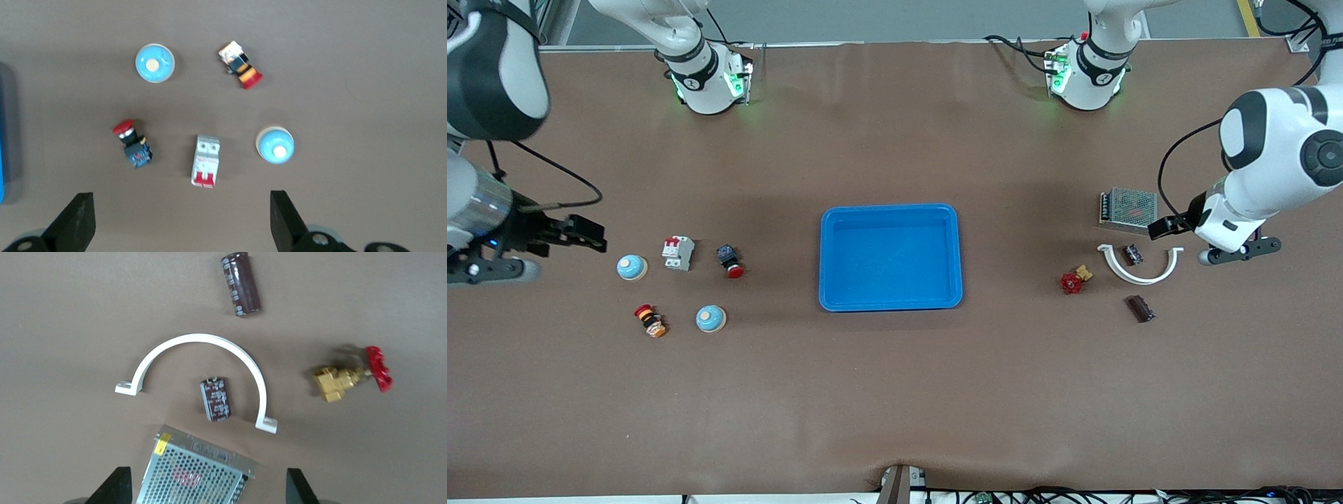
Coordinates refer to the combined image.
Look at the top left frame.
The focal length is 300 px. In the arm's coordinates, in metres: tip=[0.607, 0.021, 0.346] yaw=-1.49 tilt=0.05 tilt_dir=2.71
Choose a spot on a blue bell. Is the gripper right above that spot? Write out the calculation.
Blue bell: at (274, 145)
Where the gripper would land: (197, 90)
Error right in the image ≈ 0.125 m
Error up in the image ≈ -0.086 m
Image right, in the arm's axes = (cos(yaw), sin(yaw)) = (cos(-1.49), sin(-1.49)) = (0.081, -0.997)
Image up, in the arm's axes = (-sin(yaw), cos(yaw)) = (0.997, 0.081)
Move = error right × image right + error up × image up = 0.125 × (0.081, -0.997) + (-0.086) × (0.997, 0.081) = (-0.076, -0.132) m
New position = tip + move = (0.607, 0.021) + (-0.076, -0.132) = (0.531, -0.111) m
Distance to move = √((-0.076)² + (-0.132)²) = 0.152 m
Lined up (within 0.02 m)? 0.152 ≥ 0.02, so no
